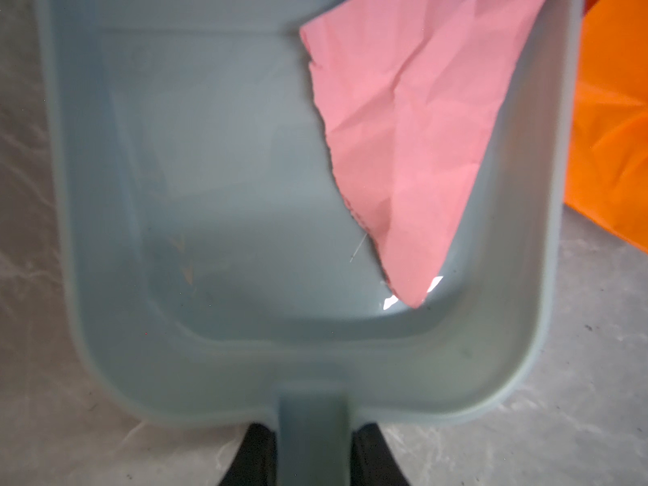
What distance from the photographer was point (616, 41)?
0.245 ft

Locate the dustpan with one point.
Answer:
(110, 273)

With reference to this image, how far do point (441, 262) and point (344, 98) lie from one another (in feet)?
0.184

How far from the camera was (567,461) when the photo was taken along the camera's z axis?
11.4 centimetres

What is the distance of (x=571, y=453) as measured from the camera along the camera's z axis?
11.3 cm

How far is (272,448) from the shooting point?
0.072 m

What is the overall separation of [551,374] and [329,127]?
0.116 m

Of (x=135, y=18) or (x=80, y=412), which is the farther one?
(x=80, y=412)

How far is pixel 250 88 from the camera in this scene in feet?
0.256

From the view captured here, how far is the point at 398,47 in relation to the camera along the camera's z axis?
7.4 cm

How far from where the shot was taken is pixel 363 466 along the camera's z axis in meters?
0.063

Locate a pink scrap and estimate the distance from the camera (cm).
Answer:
(409, 139), 7.8 cm

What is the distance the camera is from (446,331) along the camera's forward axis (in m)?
0.096

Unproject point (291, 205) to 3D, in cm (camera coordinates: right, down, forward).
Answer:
(-1.0, -1.1, 8.6)

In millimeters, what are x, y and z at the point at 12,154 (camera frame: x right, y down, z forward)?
(-94, -25, 77)

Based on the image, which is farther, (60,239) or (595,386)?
(595,386)

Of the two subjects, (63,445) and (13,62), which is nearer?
(13,62)

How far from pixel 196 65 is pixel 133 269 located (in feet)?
0.203
